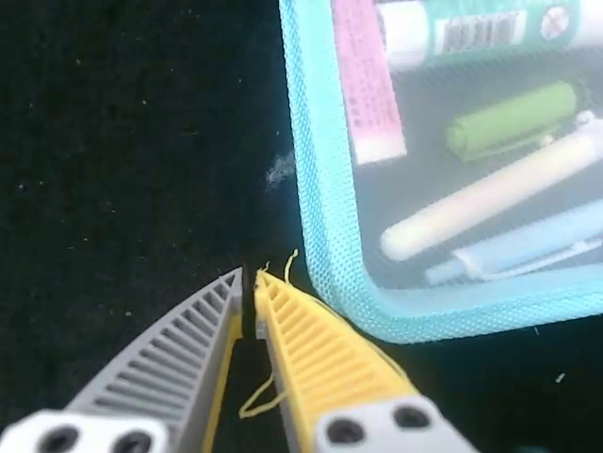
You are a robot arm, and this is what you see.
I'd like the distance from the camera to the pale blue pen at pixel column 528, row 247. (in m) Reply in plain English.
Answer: It's about 0.141 m away.
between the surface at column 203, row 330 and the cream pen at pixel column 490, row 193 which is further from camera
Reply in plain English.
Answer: The cream pen at pixel column 490, row 193 is further.
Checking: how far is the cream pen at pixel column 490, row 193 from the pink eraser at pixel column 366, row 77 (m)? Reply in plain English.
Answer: About 0.056 m, straight-line.
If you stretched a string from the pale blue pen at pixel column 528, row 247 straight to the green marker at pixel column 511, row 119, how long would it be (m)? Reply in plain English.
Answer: That's roughly 0.043 m.
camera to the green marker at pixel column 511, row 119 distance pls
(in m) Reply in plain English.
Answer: It's 0.144 m away.
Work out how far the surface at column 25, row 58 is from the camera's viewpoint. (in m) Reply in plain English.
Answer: Depth: 0.138 m.
